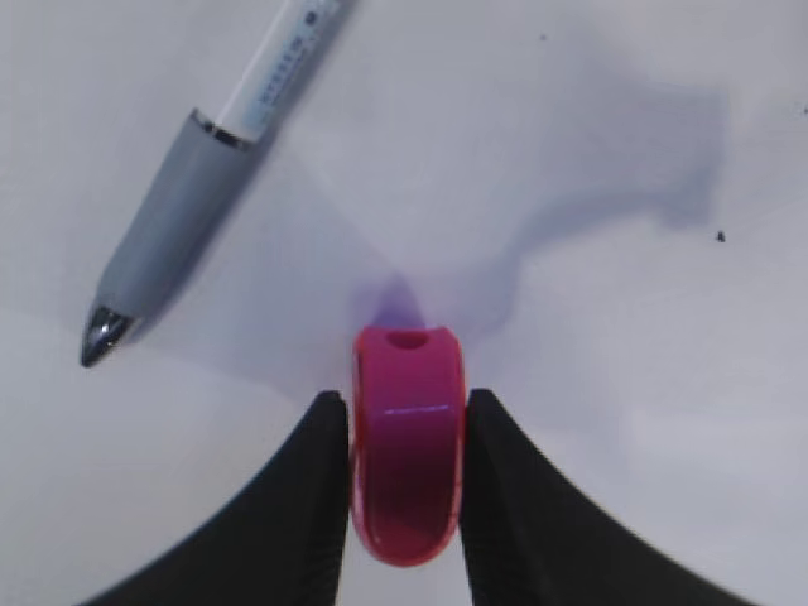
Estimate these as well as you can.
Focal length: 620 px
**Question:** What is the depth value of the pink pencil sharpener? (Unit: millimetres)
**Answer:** approximately 104 mm

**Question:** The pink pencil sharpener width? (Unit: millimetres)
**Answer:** approximately 19 mm

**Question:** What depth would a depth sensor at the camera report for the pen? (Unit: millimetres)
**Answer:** approximately 113 mm

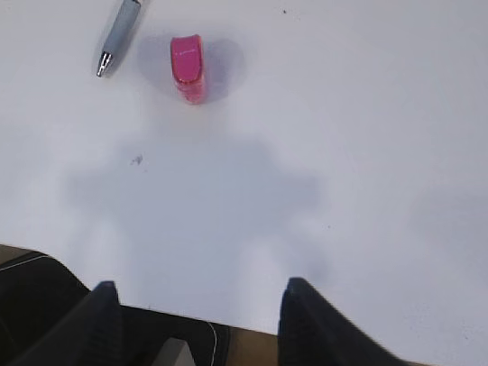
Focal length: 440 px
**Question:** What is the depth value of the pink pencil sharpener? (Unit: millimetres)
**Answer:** approximately 263 mm

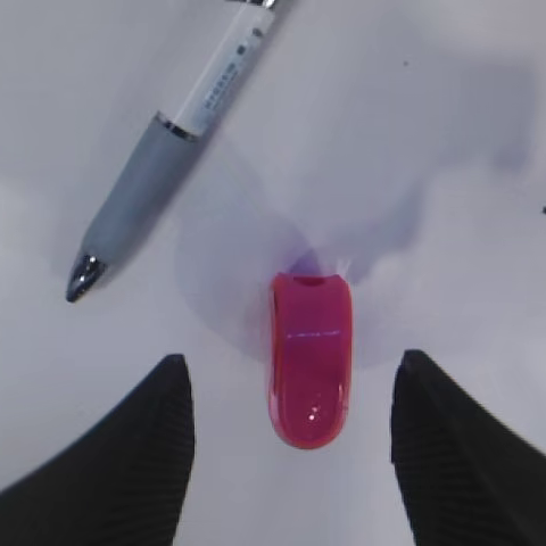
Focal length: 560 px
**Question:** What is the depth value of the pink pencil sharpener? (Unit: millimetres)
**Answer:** approximately 131 mm

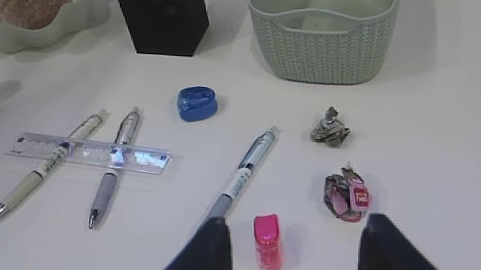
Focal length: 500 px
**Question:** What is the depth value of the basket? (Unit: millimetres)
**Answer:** approximately 496 mm

